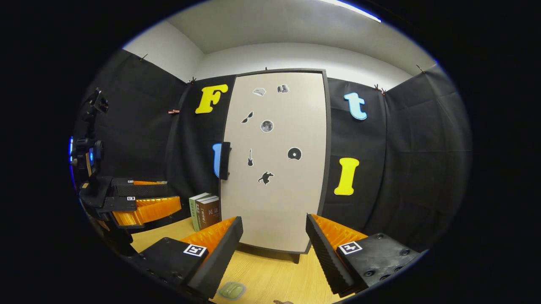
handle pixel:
(225, 160)
